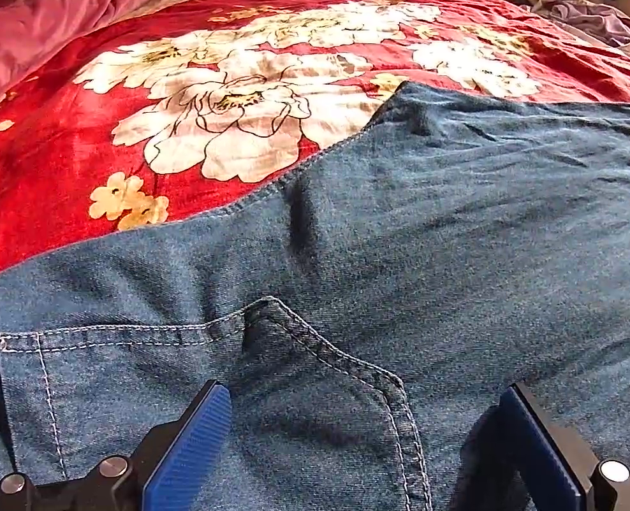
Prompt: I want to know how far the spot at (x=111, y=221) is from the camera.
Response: 0.157 m

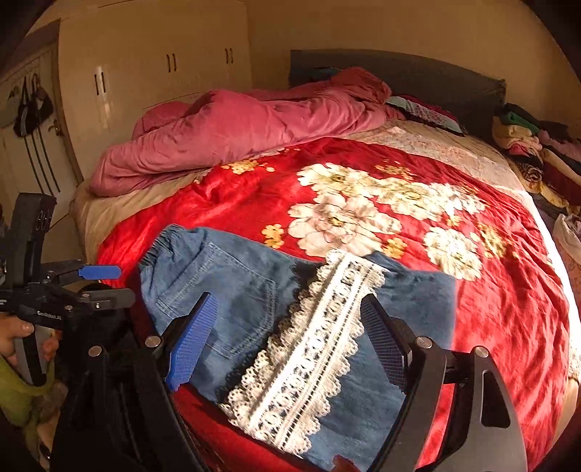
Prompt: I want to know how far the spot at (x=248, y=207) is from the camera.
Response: 0.378 m

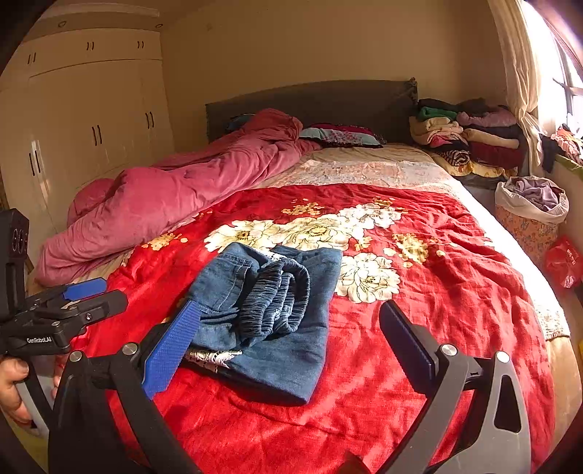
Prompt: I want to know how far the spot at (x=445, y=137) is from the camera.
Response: 1.151 m

